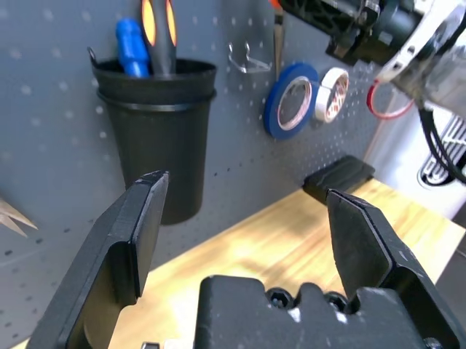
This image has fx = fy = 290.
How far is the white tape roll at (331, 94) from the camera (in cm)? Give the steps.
Real size ≈ 8.5 cm
Endpoints: (322, 121), (340, 68)
Size in pixels = √((340 − 322)² + (121 − 68)²) = 56 px
Depth = focal length × real size / size in pixels = 290 × 8.5 / 56 = 44.0 cm
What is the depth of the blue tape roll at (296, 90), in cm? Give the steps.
Real size ≈ 11.1 cm
Endpoints: (275, 137), (309, 65)
Size in pixels = √((309 − 275)² + (137 − 65)²) = 80 px
Depth = focal length × real size / size in pixels = 290 × 11.1 / 80 = 40.2 cm
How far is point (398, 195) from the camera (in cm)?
65.5
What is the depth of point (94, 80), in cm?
23.4
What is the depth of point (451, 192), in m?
0.962
